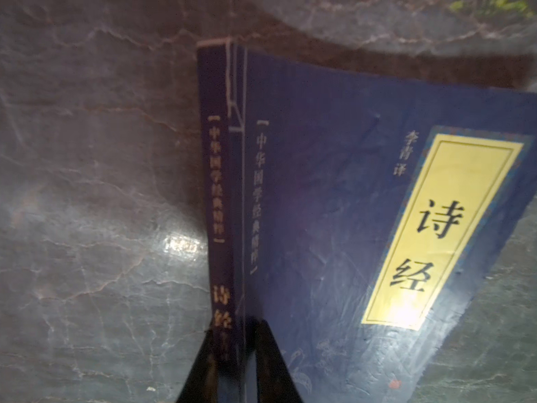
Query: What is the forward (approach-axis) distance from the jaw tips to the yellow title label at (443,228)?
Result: 0.021 metres.
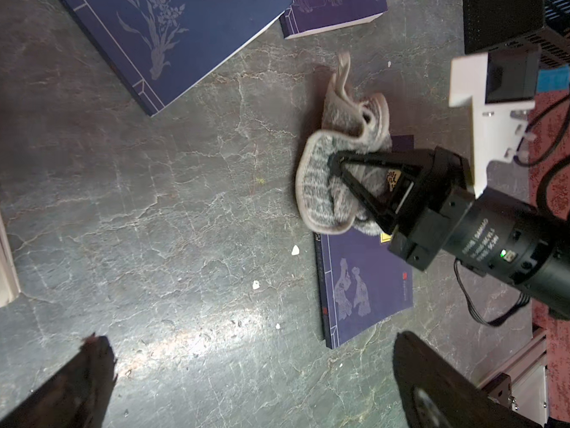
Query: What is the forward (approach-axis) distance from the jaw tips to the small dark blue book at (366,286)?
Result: 0.162 metres.
